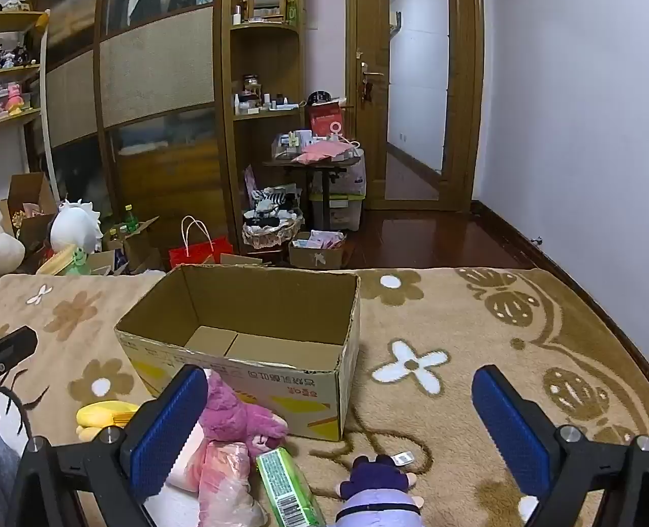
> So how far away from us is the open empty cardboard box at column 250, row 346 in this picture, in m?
About 0.400 m.
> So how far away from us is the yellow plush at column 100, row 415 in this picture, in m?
About 0.207 m.
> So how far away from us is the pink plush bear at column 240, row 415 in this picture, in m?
About 0.229 m.
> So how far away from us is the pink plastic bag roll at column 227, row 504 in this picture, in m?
About 0.185 m.
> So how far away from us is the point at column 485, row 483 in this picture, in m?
About 0.211 m.
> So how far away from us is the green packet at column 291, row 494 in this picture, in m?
About 0.187 m.
